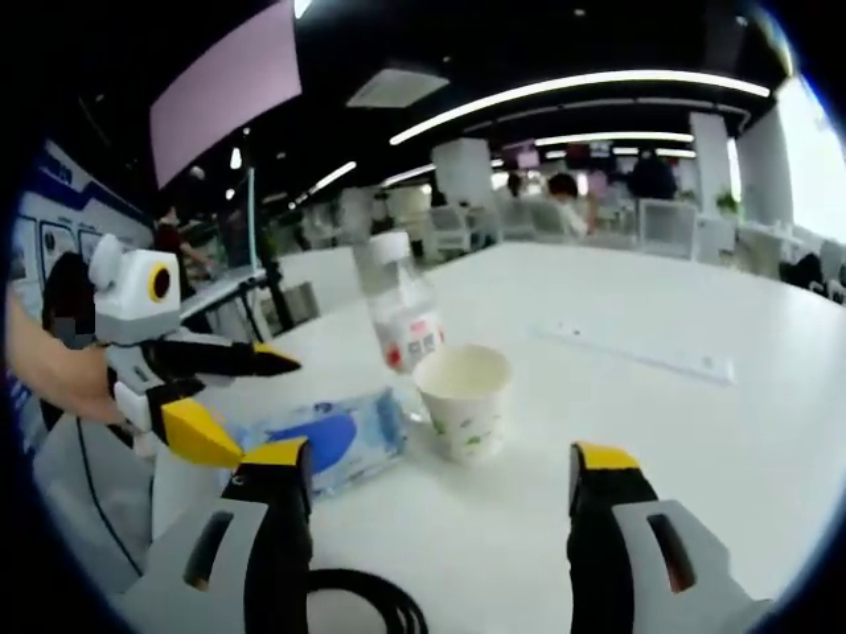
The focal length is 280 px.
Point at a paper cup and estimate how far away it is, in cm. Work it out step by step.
Pixel: (463, 382)
Endpoints: (431, 415), (510, 382)
Span in pixels = sqrt((510 - 431)**2 + (415 - 382)**2) = 86 px
True span ~ 5.9 cm
Depth = focal length * true span / span in pixels = 280 * 5.9 / 86 = 19.2 cm
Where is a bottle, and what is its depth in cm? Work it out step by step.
Pixel: (401, 293)
Endpoints: (370, 310), (433, 293)
Span in pixels = sqrt((433 - 370)**2 + (310 - 293)**2) = 65 px
True span ~ 5.4 cm
Depth = focal length * true span / span in pixels = 280 * 5.4 / 65 = 23.3 cm
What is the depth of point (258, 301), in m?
1.554
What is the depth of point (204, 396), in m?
0.359
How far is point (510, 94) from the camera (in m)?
2.840
